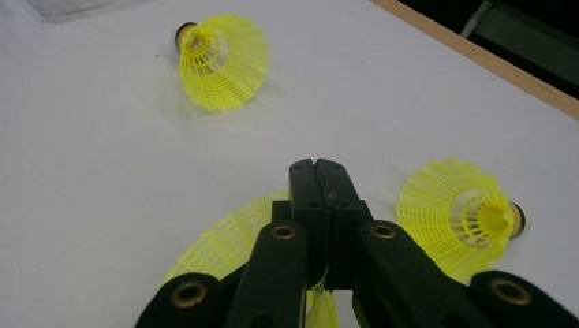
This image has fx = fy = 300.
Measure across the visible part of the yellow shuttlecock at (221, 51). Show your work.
Real size ≈ 6.2 cm
Edge pixels: (216, 17), (231, 108)
Size in the image = √((231 − 216)² + (108 − 17)²) = 92 px
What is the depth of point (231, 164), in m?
0.191
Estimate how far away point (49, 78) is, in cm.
20.2
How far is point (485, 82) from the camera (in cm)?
31.5
